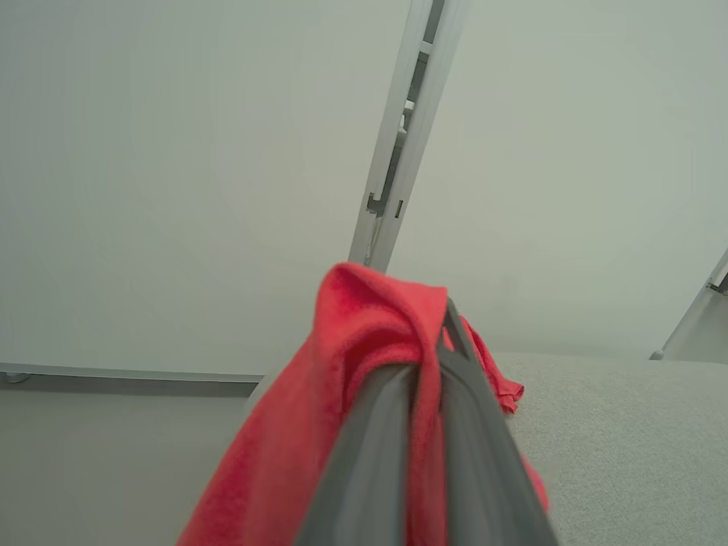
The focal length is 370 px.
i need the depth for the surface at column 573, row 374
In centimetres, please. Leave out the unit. 53.8
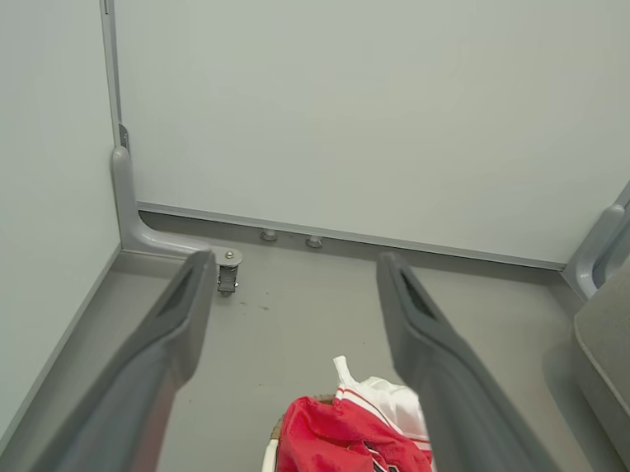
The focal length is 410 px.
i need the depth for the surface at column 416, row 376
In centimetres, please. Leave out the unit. 8.4
